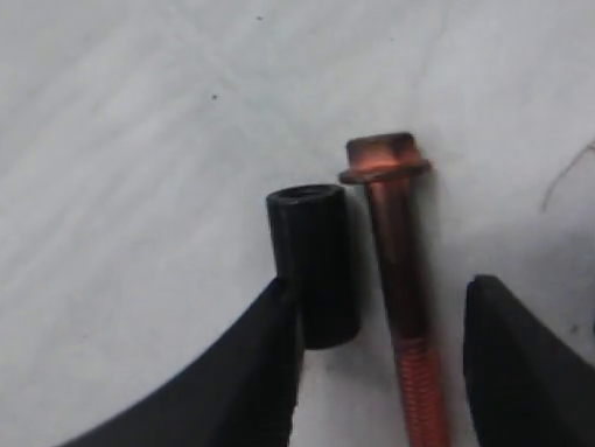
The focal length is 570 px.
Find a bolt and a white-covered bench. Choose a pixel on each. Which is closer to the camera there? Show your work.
Bolt: at (401, 302), depth ≈ 12.6 cm
White-covered bench: at (140, 56), depth ≈ 15.2 cm
Depths: 12.6 < 15.2
Answer: bolt
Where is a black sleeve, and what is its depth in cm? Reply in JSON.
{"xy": [315, 264], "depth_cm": 12.2}
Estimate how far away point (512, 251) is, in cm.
13.2
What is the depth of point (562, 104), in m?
0.129
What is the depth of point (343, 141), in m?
0.140
